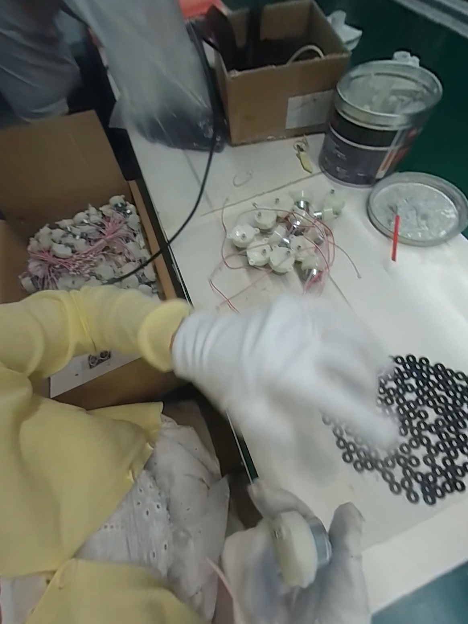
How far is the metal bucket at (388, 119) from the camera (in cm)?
36.3
